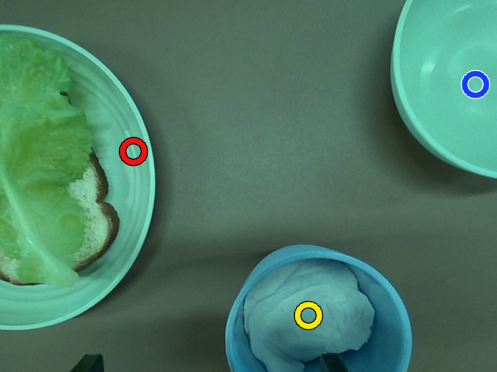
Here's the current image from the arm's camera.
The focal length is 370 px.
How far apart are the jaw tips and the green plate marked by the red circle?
I'd put it at 15.4cm.
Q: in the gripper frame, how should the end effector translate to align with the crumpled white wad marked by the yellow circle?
5.0cm right and 0.7cm up should do it.
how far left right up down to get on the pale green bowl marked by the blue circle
Needs 16.3cm right and 14.4cm up to point at the pale green bowl marked by the blue circle.
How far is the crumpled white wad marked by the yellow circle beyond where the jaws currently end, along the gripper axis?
Approx. 4.1cm.
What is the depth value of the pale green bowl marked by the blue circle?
The pale green bowl marked by the blue circle sits about 23.6cm away.
